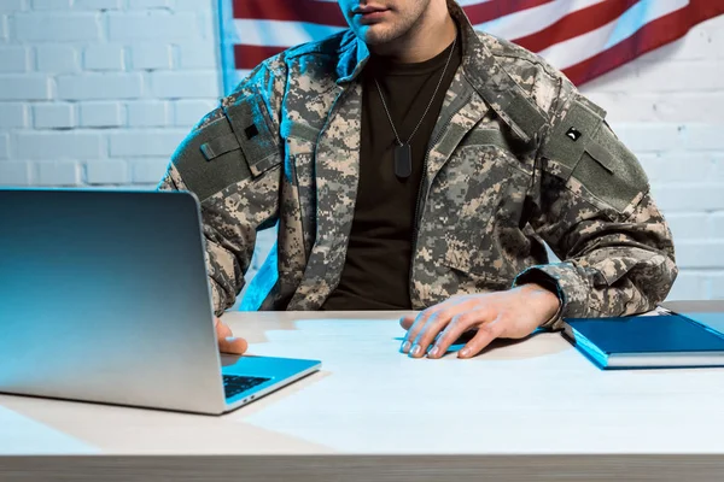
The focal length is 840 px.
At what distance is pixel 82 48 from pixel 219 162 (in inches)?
43.1

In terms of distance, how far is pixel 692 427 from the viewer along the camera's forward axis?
2.01ft

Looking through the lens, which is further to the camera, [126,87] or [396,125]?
[126,87]

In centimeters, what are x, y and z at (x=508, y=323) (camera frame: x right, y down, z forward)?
(16, 9, 91)

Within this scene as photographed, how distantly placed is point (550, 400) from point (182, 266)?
32 centimetres

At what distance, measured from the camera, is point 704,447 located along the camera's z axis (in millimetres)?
564

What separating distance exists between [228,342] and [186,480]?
0.30m

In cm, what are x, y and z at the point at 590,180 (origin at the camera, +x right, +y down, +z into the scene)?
(35, -9, 129)

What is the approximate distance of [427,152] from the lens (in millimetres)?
1330

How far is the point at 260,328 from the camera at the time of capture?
105cm

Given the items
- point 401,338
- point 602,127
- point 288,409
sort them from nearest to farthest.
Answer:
point 288,409 < point 401,338 < point 602,127

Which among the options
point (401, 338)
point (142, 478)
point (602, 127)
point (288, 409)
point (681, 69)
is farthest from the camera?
point (681, 69)

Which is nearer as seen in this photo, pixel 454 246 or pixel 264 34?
pixel 454 246

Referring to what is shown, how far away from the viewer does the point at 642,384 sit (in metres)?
0.75

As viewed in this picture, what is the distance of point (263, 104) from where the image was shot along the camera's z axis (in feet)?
4.58

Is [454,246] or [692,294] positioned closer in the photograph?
[454,246]

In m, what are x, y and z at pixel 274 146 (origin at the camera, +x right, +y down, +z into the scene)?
(-0.14, -0.15, 1.37)

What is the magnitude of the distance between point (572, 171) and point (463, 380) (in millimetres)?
629

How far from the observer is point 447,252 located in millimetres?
1338

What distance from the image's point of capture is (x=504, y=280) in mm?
1388

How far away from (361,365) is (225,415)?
0.67 ft

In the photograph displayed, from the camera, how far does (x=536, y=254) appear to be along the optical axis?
1.45 meters

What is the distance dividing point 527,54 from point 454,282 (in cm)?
41
